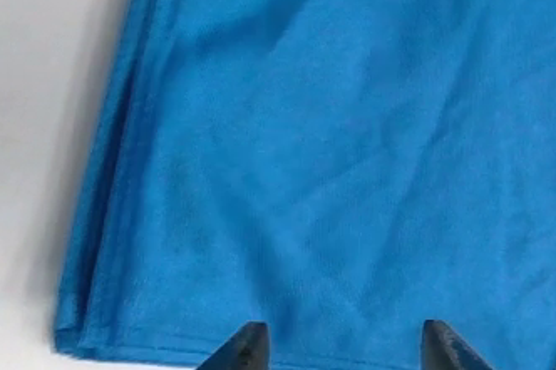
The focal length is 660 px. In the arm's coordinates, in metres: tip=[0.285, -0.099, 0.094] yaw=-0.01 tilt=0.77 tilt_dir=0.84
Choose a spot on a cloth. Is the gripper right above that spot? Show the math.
Cloth: at (377, 119)
Where the gripper would land: (198, 230)
Gap right in the picture ≈ 0.072 m
Gap up in the picture ≈ 0.030 m
Picture right, in the arm's axes = (cos(yaw), sin(yaw)) = (cos(-0.01), sin(-0.01)) = (1.000, -0.010)
Picture up, in the arm's axes = (-sin(yaw), cos(yaw)) = (0.010, 1.000)
Move = gap right × picture right + gap up × picture up = 0.072 × (1.000, -0.010) + 0.030 × (0.010, 1.000) = (0.072, 0.029) m
Goal = tip + move = (0.285, -0.099) + (0.072, 0.029) = (0.357, -0.070) m
Distance to move = √(0.072² + 0.029²) = 0.078 m
Lined up (within 0.02 m)? 0.078 ≥ 0.02, so no
